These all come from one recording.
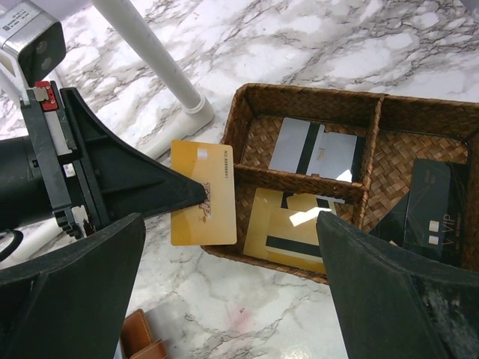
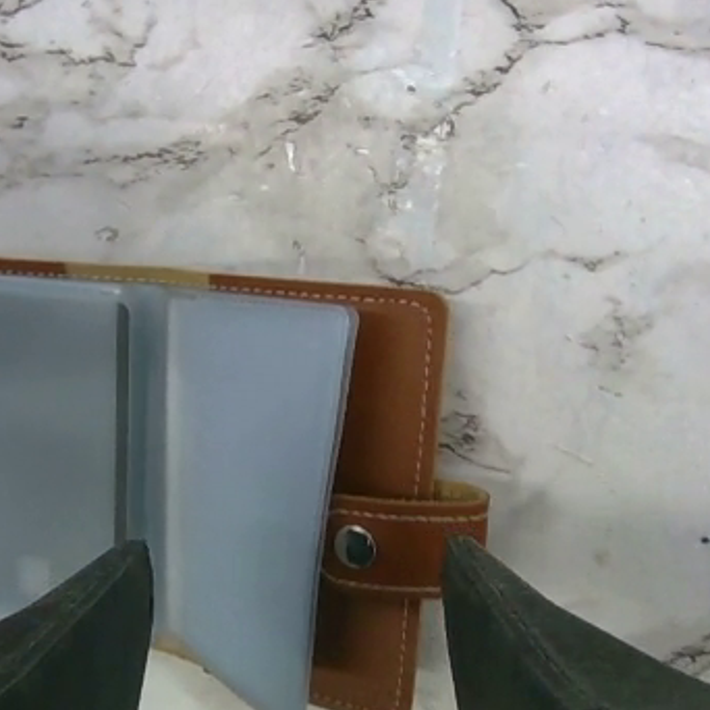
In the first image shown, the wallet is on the left.
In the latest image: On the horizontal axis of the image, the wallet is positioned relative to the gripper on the left.
